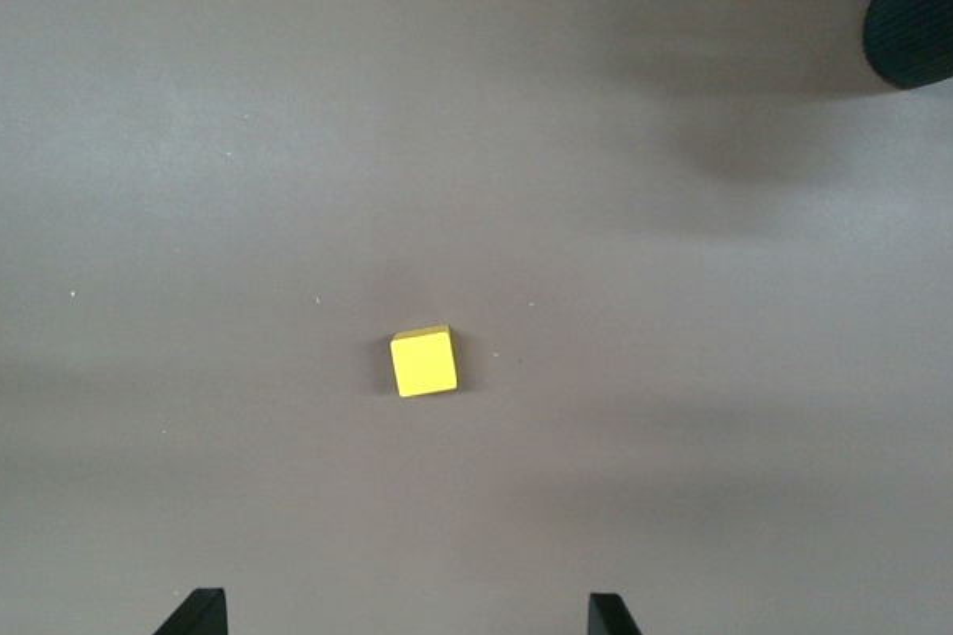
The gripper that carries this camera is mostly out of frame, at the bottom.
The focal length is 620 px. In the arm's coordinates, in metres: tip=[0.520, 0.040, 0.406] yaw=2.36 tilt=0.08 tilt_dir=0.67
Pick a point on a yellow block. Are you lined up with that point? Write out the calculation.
Yellow block: at (423, 354)
Going straight down, the gripper lands at: (440, 373)
Gap right in the image ~ -0.014 m
Gap up in the image ~ 0.017 m
Image right, in the arm's axes = (cos(yaw), sin(yaw)) = (cos(2.36), sin(2.36)) = (-0.710, 0.704)
Image up, in the arm's axes = (-sin(yaw), cos(yaw)) = (-0.704, -0.710)
Move = gap right * image right + gap up * image up = -0.014 * (-0.710, 0.704) + 0.017 * (-0.704, -0.710) = (-0.002, -0.022) m
New position = tip + move = (0.520, 0.040) + (-0.002, -0.022) = (0.518, 0.018) m
Distance to move = sqrt((-0.002)**2 + (-0.022)**2) = 0.022 m
Lined up (within 0.02 m)? 0.022 >= 0.02, so no
